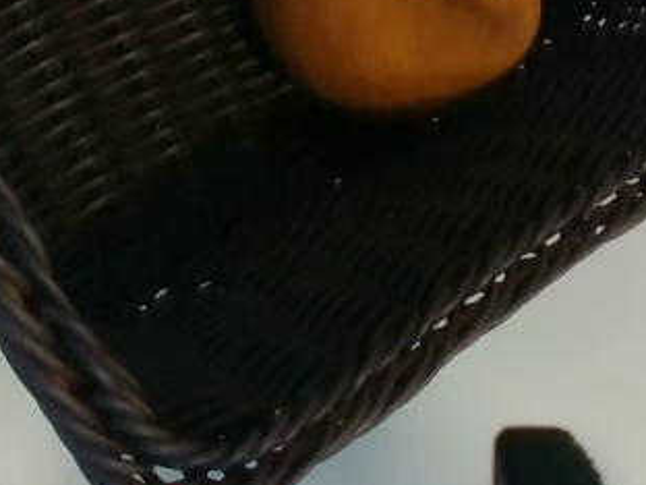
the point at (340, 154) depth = 0.29 m.
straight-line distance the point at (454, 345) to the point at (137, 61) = 0.10 m.
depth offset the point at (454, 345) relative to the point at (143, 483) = 0.03 m.
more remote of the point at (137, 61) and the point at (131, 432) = The point at (137, 61).
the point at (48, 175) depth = 0.25 m.
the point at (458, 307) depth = 0.23 m.
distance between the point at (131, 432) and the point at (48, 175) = 0.08 m.
